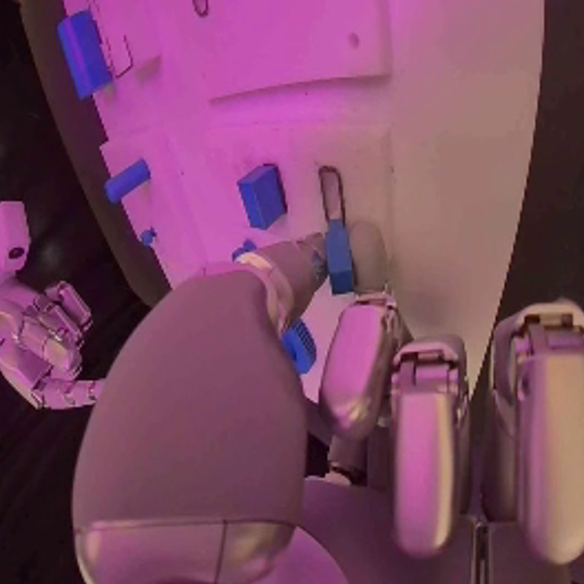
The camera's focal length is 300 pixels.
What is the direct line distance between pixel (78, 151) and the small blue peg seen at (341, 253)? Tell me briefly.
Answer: roughly 50 centimetres
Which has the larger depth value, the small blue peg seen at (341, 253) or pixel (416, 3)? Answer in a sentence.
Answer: That's the small blue peg seen at (341, 253).
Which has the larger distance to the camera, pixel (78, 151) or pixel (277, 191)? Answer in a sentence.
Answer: It's pixel (78, 151).
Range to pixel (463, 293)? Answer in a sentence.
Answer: It's about 12 centimetres away.
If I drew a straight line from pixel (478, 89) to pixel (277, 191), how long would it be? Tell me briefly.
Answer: Just about 10 centimetres.
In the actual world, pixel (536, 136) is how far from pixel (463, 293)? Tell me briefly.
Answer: Straight line: 7 centimetres.
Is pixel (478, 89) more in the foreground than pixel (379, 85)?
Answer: yes
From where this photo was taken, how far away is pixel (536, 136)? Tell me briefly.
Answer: Maybe 8 centimetres.
